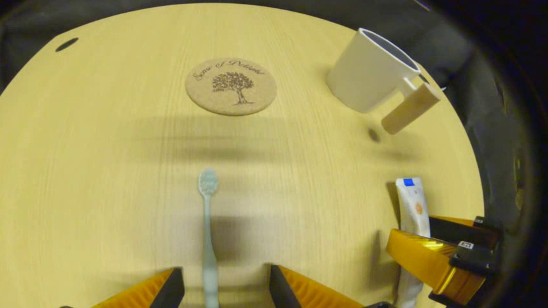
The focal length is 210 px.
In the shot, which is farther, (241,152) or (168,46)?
(168,46)

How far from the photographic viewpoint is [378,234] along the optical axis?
190 mm

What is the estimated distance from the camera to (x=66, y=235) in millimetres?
99

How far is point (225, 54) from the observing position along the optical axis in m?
0.24

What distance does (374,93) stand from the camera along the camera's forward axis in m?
0.22

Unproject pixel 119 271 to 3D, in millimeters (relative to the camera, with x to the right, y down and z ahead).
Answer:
(-123, 108, 105)

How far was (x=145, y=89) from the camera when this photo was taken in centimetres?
18.9

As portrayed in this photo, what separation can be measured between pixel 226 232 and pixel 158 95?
6.89 inches

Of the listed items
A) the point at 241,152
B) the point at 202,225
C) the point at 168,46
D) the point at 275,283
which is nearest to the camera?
the point at 275,283

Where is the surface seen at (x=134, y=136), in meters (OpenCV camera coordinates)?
(-0.130, -0.024, 0.162)

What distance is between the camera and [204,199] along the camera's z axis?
0.16m

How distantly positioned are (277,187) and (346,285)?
0.442 feet

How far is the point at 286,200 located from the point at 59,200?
0.22 meters

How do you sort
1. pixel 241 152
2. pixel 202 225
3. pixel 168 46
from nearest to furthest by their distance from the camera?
pixel 202 225 → pixel 241 152 → pixel 168 46

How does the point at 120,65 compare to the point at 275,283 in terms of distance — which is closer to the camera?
the point at 275,283

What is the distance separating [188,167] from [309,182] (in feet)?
0.37

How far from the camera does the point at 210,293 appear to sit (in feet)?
0.39

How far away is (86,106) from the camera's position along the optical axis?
16.1 cm

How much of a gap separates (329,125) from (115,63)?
0.970ft

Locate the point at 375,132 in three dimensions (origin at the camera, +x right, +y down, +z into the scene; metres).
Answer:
(0.137, -0.037, 0.251)

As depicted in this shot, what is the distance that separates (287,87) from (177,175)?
0.564 ft

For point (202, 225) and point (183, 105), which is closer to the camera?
point (202, 225)

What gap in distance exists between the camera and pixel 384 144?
248mm
